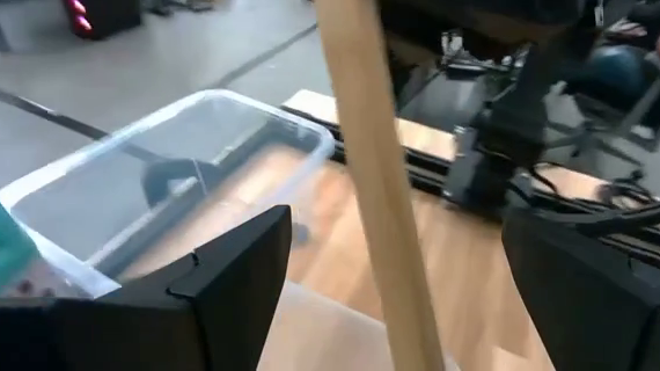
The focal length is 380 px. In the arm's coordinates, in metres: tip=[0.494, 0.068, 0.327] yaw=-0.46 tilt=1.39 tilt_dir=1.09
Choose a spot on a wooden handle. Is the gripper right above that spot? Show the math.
Wooden handle: pixel (374, 162)
Where the gripper would land: (395, 248)
Gap right in the picture ≈ -0.009 m
Gap up in the picture ≈ 0.011 m
Picture right, in the arm's axes = (cos(yaw), sin(yaw)) = (cos(-0.46), sin(-0.46)) = (0.896, -0.444)
Picture up, in the arm's axes = (-sin(yaw), cos(yaw)) = (0.444, 0.896)
Move = gap right × picture right + gap up × picture up = -0.009 × (0.896, -0.444) + 0.011 × (0.444, 0.896) = (-0.003, 0.014) m
New position = tip + move = (0.494, 0.068) + (-0.003, 0.014) = (0.491, 0.082) m
Length of the move = √((-0.003)² + 0.014²) = 0.014 m
Lined up (within 0.02 m)? 0.014 < 0.02, so yes
